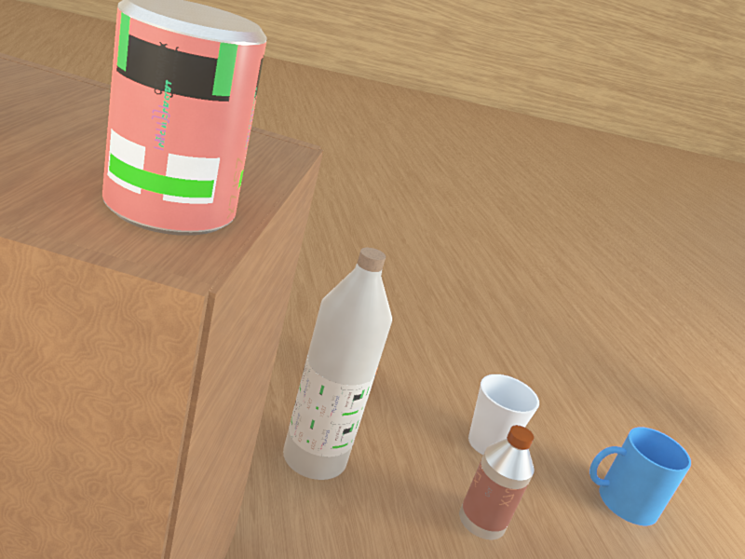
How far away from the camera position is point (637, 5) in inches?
133.82

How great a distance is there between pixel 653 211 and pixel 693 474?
5.244 ft

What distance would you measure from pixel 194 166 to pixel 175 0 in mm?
93

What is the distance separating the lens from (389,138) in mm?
2453

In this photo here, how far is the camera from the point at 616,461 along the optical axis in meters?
0.97

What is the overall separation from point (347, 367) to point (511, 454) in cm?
22.6

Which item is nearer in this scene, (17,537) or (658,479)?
(17,537)

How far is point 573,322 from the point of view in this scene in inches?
58.67

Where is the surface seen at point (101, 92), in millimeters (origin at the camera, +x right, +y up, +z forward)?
(-220, 152, 551)

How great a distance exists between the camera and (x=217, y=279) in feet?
1.10

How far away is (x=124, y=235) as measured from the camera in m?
0.35

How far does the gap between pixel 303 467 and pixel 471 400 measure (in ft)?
1.19

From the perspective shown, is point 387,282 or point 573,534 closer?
point 573,534

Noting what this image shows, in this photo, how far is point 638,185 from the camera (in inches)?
110.19

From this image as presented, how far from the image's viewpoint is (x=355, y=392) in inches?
32.38

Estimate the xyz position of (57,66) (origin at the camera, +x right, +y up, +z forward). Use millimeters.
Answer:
(-1013, 684, 2180)

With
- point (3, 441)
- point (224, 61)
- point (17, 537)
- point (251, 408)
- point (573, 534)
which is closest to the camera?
point (224, 61)
